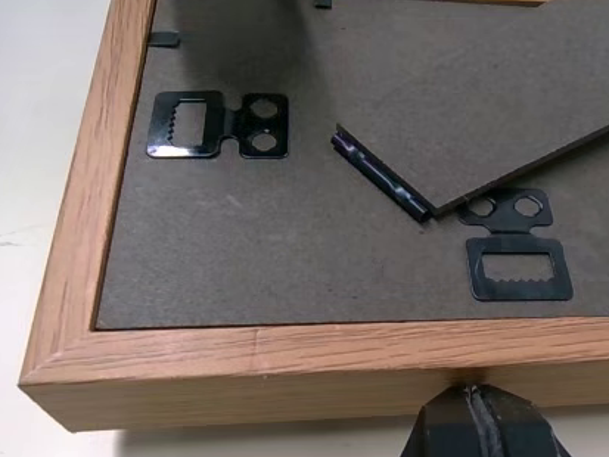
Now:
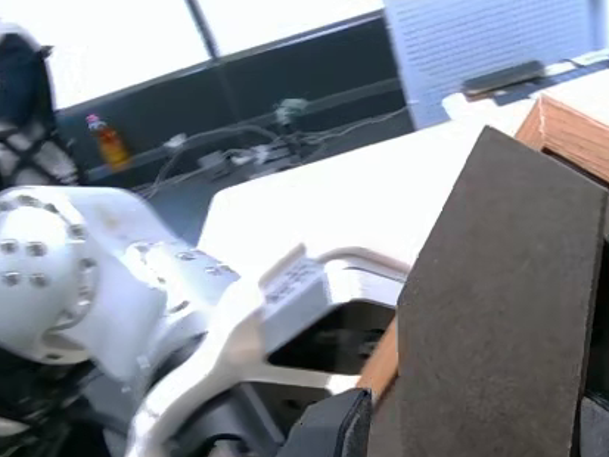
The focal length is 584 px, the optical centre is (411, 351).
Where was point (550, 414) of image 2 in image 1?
moved
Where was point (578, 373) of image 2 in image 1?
on the gripper
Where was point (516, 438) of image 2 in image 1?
moved
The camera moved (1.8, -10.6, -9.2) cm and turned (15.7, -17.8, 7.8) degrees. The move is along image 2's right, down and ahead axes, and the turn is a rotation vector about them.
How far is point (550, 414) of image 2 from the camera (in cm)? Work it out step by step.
In image 1: it moved, so can't triangulate
Estimated depth ≈ 9.7 cm
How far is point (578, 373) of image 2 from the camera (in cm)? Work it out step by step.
In image 1: it moves with the camera, so can't triangulate
Estimated depth ≈ 9.3 cm
